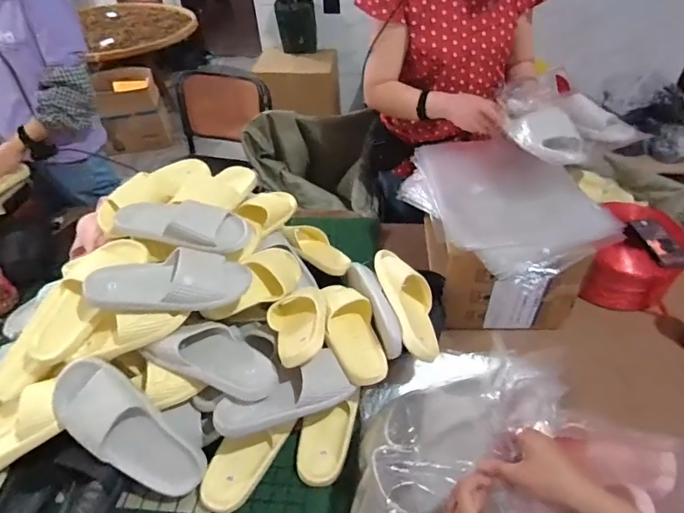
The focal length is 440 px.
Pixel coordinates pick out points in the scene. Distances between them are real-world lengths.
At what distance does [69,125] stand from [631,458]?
1.413m

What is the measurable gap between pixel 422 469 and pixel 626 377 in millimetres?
505

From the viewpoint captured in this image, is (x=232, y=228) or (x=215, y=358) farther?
(x=232, y=228)

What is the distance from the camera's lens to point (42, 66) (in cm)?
117.5

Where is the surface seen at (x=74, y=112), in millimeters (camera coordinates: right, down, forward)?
(-699, -380, 1215)

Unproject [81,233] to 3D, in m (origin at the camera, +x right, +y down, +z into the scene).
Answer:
(-0.591, -0.053, 1.054)

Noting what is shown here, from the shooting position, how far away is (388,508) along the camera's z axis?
58.0cm

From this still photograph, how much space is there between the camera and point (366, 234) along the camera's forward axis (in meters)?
1.127

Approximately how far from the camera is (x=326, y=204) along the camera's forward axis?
4.274ft

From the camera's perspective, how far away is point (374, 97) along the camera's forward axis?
112.0 centimetres

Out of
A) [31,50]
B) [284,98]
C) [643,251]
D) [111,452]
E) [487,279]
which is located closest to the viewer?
[111,452]

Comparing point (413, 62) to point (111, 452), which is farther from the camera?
point (413, 62)

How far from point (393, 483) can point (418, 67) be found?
0.881 metres

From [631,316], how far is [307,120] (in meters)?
1.015

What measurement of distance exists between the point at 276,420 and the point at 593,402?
0.620m

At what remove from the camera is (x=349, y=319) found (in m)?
0.834

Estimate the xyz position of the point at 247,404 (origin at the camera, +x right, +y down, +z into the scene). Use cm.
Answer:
(-15.1, 24.0, 73.1)

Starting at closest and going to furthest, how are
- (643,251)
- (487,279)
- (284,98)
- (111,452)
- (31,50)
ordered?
(111,452), (487,279), (643,251), (31,50), (284,98)

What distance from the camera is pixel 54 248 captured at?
124.9 centimetres

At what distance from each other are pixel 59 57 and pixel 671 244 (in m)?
1.542

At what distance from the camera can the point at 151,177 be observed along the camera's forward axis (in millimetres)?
976

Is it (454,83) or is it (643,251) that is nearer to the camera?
(643,251)

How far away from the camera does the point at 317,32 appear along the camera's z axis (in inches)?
89.75
